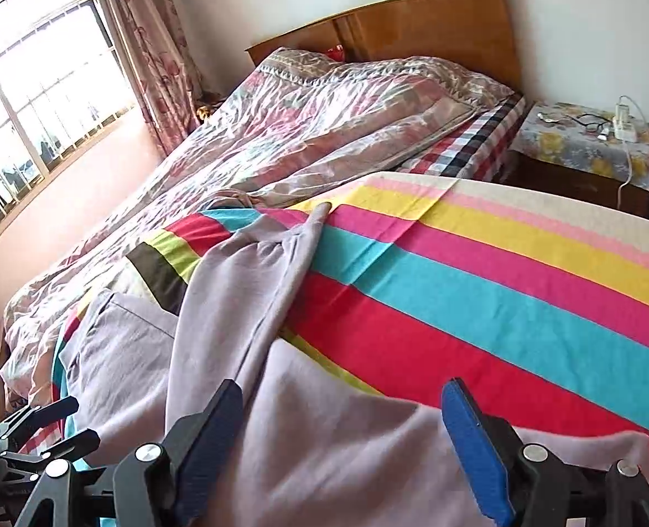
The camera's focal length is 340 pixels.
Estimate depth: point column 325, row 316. Roughly 30.1 cm.
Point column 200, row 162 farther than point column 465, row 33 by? Roughly 35.1 cm.
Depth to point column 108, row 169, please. Roughly 184.5 cm.
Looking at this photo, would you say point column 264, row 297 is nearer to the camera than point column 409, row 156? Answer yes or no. Yes.
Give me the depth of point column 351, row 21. Roughly 131.9 cm.
